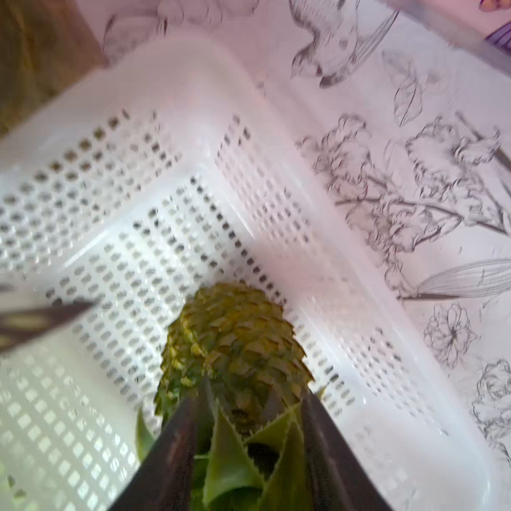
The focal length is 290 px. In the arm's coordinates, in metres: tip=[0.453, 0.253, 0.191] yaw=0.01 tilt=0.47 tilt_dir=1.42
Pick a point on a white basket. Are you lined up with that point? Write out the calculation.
White basket: at (151, 192)
Spot straight below the gripper: (235, 307)
Error right in the picture: about -0.074 m
Error up in the picture: about 0.096 m
Picture right, in the arm's axes = (cos(yaw), sin(yaw)) = (cos(0.01), sin(0.01)) = (1.000, 0.010)
Picture up, in the arm's axes = (-sin(yaw), cos(yaw)) = (-0.010, 1.000)
Move = error right * picture right + error up * picture up = -0.074 * (1.000, 0.010) + 0.096 * (-0.010, 1.000) = (-0.075, 0.095) m
Target = tip + move = (0.453, 0.253) + (-0.075, 0.095) = (0.378, 0.348) m
Distance to move = sqrt((-0.075)^2 + 0.095^2) = 0.121 m
Lined up (within 0.02 m)? 0.121 >= 0.02, so no
